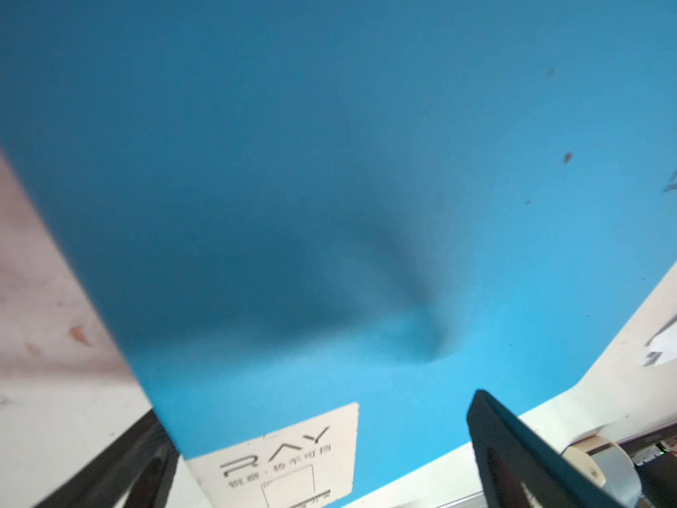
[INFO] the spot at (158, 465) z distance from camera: 8.0 centimetres
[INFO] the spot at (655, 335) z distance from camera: 21.2 centimetres
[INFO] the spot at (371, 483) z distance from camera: 15.2 centimetres
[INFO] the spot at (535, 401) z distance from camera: 18.8 centimetres
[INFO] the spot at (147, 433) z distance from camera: 7.3 centimetres
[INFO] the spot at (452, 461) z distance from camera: 23.8 centimetres
